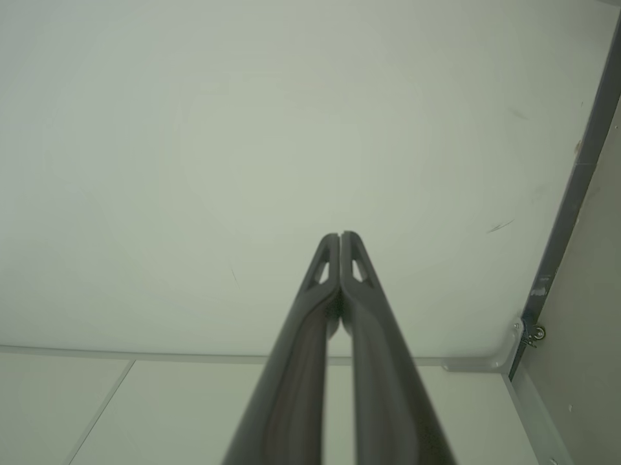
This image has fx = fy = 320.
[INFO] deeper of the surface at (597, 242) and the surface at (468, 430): The surface at (468, 430)
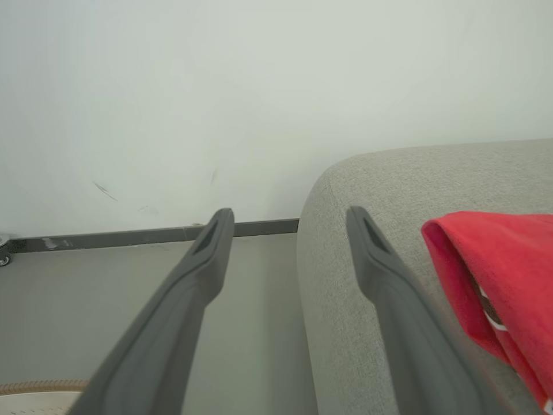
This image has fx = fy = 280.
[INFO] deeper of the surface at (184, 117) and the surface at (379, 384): The surface at (184, 117)
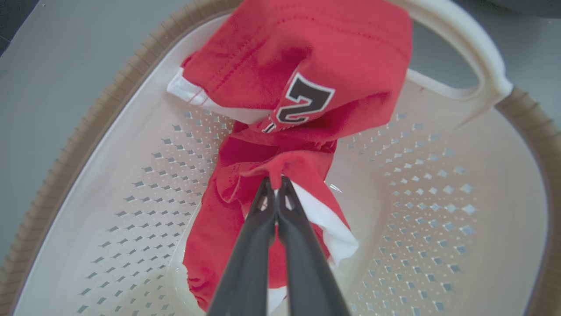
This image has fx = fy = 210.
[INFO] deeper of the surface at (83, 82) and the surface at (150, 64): The surface at (83, 82)
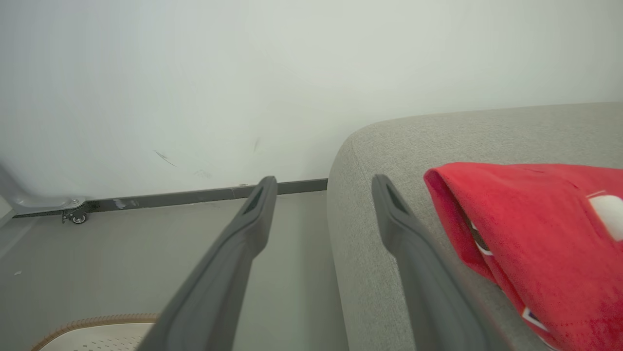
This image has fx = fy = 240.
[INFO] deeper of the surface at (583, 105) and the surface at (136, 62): The surface at (136, 62)
